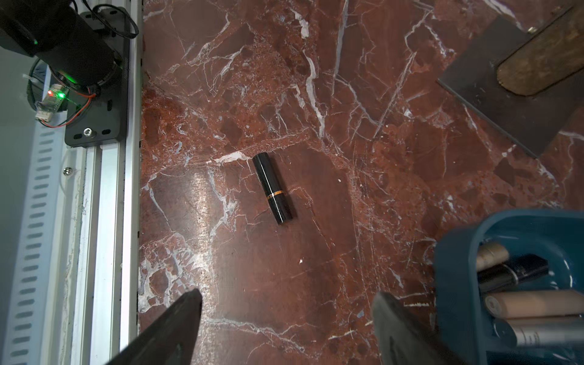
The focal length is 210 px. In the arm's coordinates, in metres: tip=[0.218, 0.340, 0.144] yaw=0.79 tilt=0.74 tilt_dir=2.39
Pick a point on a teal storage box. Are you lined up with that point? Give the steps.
Teal storage box: at (461, 330)
Where the gripper would land, going straight down: (288, 269)
Offset right in the image ~ 0.141 m
Offset up in the image ~ -0.037 m
Image right, in the arm's axes = (cos(yaw), sin(yaw)) = (cos(0.79), sin(0.79)) = (0.704, 0.710)
Image up, in the arm's axes = (-sin(yaw), cos(yaw)) = (-0.710, 0.704)
Move = offset right * image right + offset up * image up = 0.141 * (0.704, 0.710) + (-0.037) * (-0.710, 0.704) = (0.126, 0.074) m
Target = tip + move = (0.218, 0.340) + (0.126, 0.074) = (0.344, 0.414) m
Length of the move = sqrt(0.126**2 + 0.074**2) = 0.146 m
Lined up (within 0.02 m)? 0.146 >= 0.02, so no
